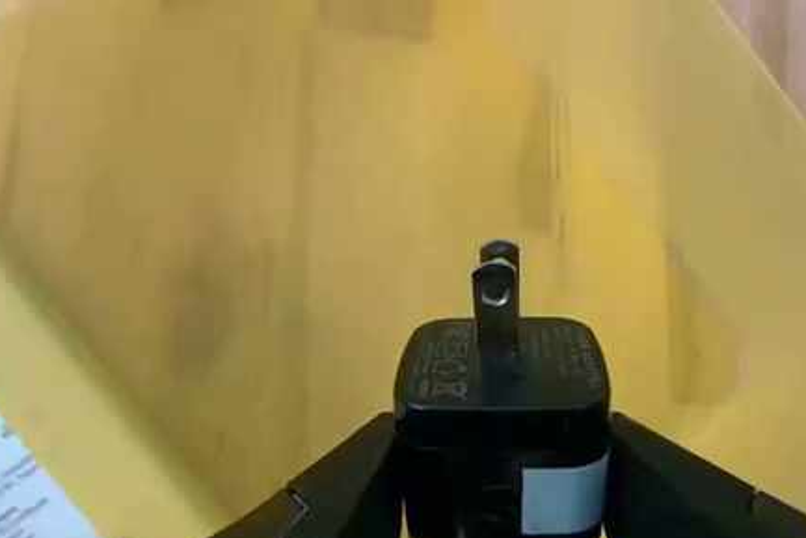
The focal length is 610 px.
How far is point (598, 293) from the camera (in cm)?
21.3
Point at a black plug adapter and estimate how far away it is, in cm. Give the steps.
Position in the image: (505, 457)
Edge pixels: (398, 420), (610, 426)
Span in pixels = √((610 - 398)² + (426 - 420)²) = 212 px
Actual span ≈ 3.1 cm
Distance from the camera = focal length · actual span / span in pixels = 610 · 3.1 / 212 = 8.9 cm
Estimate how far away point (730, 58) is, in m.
0.163
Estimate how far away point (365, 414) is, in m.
0.187
